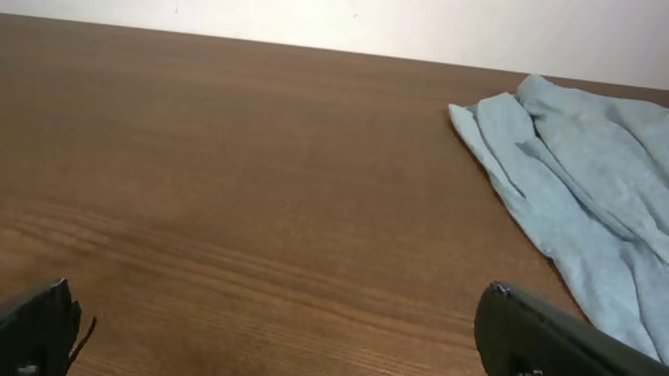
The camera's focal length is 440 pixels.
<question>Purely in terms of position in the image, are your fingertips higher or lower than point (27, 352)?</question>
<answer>higher</answer>
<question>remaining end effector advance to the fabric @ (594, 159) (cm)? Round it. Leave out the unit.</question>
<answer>27</answer>
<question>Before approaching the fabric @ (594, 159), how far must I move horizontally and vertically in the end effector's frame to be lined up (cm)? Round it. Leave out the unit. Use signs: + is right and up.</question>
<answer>[28, -10]</answer>
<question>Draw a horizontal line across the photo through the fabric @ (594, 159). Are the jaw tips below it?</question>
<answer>yes</answer>
